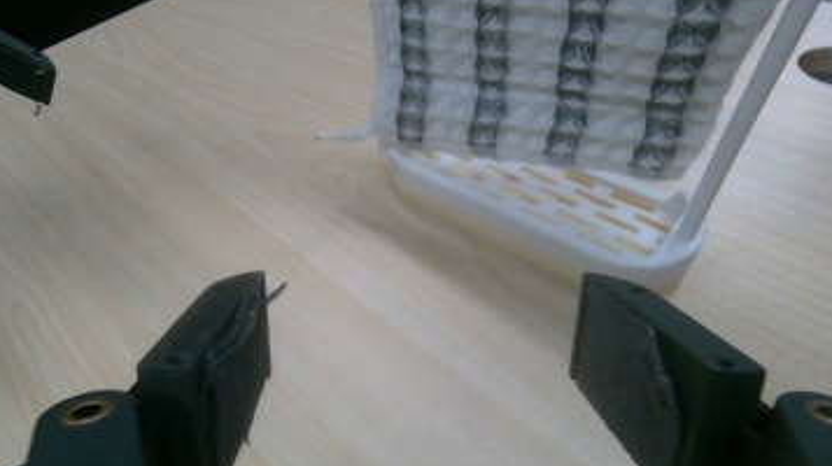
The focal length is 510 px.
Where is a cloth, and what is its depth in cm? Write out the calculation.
Position in the image: (534, 78)
Edge pixels: (376, 85), (728, 85)
Span in the image = 728 - 376 = 352 px
Actual span ≈ 13.5 cm
Distance = focal length * actual span / span in the image = 510 * 13.5 / 352 = 19.6 cm
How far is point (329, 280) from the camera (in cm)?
26.2
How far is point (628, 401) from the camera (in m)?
0.083
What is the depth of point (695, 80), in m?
0.172
